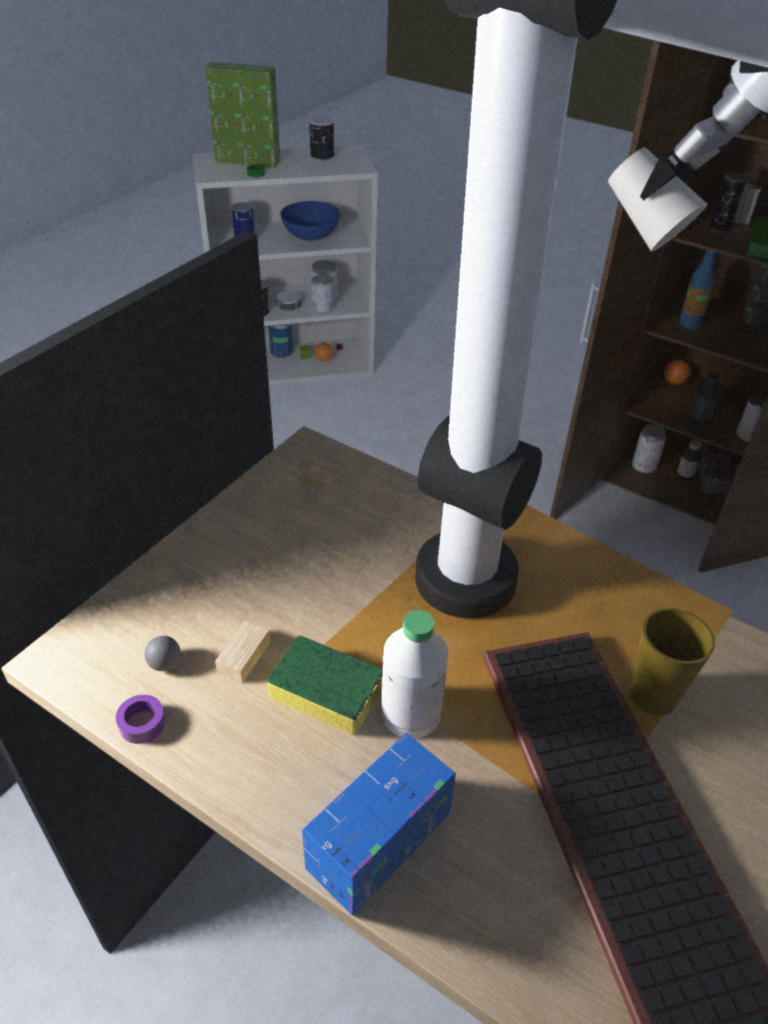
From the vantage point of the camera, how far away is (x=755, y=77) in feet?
3.086

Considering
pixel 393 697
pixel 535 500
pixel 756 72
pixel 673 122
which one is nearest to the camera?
pixel 393 697

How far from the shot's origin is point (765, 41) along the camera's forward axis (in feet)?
2.640

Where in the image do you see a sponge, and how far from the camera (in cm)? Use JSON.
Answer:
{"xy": [325, 684], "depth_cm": 91.0}

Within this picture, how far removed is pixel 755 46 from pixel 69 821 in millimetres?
1350

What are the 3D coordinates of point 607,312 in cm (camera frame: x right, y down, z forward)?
(54.6, -48.7, 208.5)

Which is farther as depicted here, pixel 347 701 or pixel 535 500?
pixel 535 500

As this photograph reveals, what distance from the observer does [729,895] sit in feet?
2.555

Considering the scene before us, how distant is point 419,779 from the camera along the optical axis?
78.4 cm

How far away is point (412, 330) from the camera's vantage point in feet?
10.838

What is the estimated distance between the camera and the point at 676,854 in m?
0.802

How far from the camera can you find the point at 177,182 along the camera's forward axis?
4277 mm

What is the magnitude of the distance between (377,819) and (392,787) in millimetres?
34

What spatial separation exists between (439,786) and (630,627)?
1.194 ft

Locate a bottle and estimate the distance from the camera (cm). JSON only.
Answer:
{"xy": [414, 677], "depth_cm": 83.2}

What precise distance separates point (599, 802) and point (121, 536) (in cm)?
69.8

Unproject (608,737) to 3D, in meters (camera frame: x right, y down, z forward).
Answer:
(0.235, 0.236, 0.892)

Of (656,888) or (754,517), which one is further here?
(754,517)

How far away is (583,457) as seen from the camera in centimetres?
245.3
